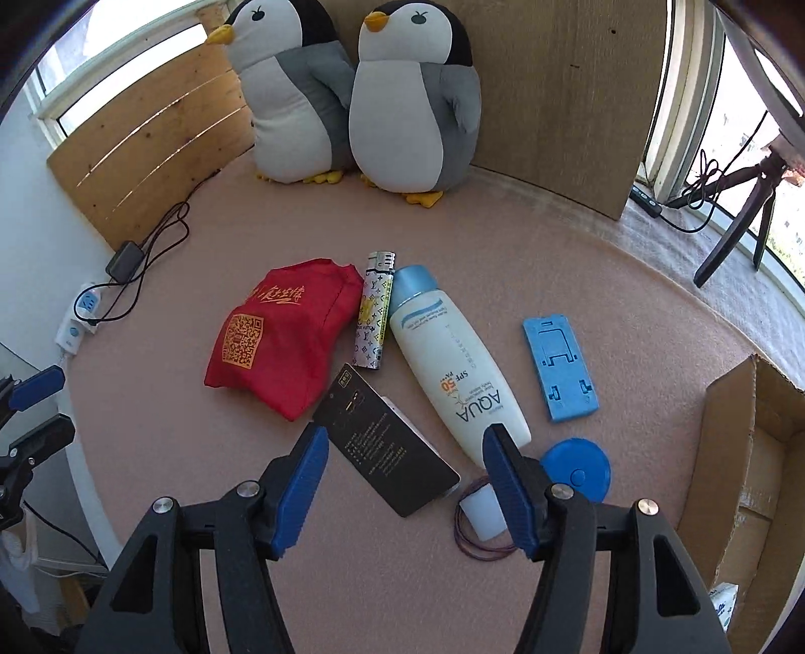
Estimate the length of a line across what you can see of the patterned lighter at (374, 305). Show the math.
Physical span ≈ 8.1 cm
Endpoints: (365, 368), (382, 251)
Apparent span = √((382 - 365)² + (368 - 251)²) = 118 px
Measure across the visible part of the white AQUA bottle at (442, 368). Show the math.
Physical span ≈ 4.5 cm
Endpoints: (419, 383), (482, 344)
Apparent span = √((482 - 419)² + (383 - 344)²) = 74 px
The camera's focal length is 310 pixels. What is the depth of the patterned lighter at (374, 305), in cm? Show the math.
Depth = focal length × physical span / apparent span = 310 × 8.1 / 118 = 21.3 cm
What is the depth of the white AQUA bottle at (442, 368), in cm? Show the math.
Depth = focal length × physical span / apparent span = 310 × 4.5 / 74 = 18.9 cm
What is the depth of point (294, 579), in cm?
15.3
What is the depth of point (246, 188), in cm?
37.1
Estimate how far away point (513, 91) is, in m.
0.218
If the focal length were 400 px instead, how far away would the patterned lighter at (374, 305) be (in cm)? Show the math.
Depth = focal length × physical span / apparent span = 400 × 8.1 / 118 = 27.5 cm
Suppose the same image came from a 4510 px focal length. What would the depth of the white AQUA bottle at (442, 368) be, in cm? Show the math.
Depth = focal length × physical span / apparent span = 4510 × 4.5 / 74 = 274.3 cm
